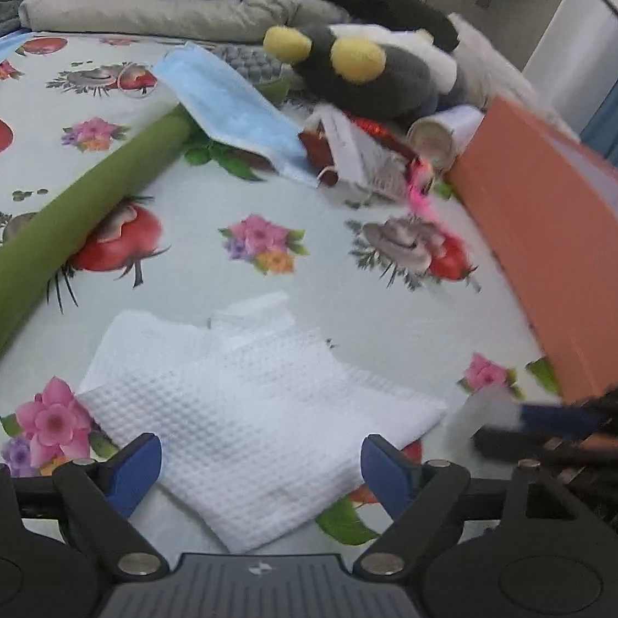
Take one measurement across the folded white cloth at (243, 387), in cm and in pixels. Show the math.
Physical span: about 12.2 cm
Opposite edges: (172, 321), (352, 490)
Apparent span = sqrt((352 - 172)^2 + (490 - 321)^2) = 247 px
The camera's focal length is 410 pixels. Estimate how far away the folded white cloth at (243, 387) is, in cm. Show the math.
Depth = focal length * physical span / apparent span = 410 * 12.2 / 247 = 20.3 cm
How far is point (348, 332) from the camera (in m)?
0.24
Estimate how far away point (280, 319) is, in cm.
23.1
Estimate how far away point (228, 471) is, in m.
0.17
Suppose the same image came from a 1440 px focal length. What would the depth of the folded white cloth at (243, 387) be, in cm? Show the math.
Depth = focal length * physical span / apparent span = 1440 * 12.2 / 247 = 71.1 cm
